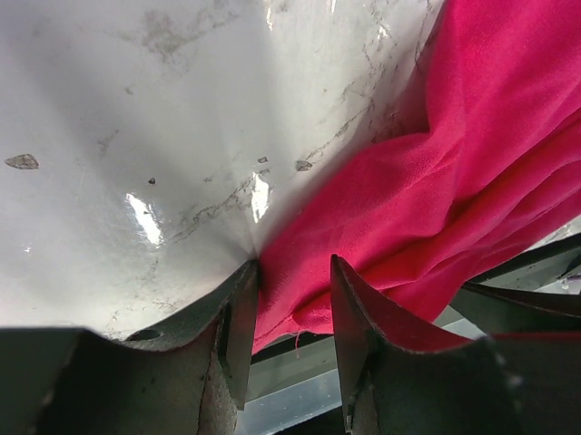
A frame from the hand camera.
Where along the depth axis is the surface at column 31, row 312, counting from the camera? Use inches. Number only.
4.7
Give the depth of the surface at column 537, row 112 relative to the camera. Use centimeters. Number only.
11.4
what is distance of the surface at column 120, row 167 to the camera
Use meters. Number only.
0.087
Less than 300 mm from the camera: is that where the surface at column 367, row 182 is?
yes
